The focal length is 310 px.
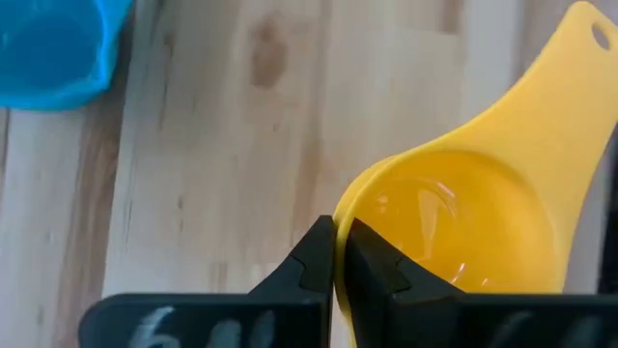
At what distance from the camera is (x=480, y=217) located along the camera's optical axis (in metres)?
0.125

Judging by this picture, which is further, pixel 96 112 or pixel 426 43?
pixel 426 43

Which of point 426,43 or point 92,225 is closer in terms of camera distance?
point 92,225

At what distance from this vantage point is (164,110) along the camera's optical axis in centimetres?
15.2

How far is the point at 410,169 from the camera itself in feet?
0.387

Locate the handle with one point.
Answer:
(579,58)

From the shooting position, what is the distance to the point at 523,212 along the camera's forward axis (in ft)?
0.406

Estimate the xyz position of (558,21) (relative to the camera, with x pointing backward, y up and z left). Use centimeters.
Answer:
(-20.6, 10.3, -16.5)

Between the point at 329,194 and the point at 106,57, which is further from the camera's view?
the point at 329,194

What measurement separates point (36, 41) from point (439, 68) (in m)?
0.200

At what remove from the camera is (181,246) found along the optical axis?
0.511ft

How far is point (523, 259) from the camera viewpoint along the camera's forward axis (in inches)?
4.84

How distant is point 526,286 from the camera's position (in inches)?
4.78

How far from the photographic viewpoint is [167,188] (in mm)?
153

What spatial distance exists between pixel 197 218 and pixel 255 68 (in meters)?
0.082

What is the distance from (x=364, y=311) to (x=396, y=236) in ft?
0.170

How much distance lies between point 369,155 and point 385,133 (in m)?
0.016

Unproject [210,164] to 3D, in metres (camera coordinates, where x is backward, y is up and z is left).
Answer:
(-0.158, 0.006, 0.051)
